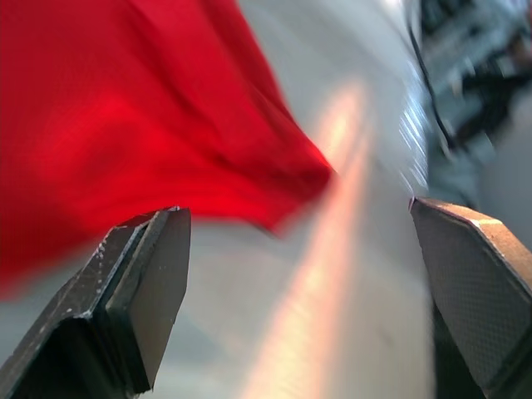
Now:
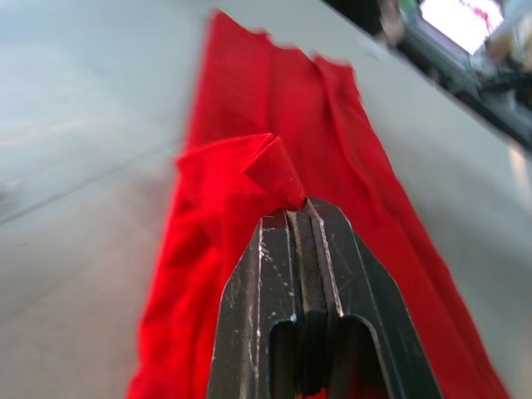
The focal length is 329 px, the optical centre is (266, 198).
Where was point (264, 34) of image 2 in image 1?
out of view
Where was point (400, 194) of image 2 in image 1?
out of view
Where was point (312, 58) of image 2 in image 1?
out of view
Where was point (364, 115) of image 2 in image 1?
out of view
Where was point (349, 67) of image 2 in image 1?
out of view
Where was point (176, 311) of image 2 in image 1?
out of view
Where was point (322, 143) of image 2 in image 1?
out of view
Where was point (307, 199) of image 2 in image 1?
on the gripper
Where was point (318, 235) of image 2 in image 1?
on the gripper
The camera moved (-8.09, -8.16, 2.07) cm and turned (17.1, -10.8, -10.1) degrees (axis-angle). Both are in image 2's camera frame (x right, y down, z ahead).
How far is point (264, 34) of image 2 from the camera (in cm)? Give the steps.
Same point in image 1: out of view, so can't triangulate
Depth by eye ~ 35.6 cm
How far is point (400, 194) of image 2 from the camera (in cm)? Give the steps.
Same point in image 1: out of view, so can't triangulate
Depth by eye ~ 26.8 cm
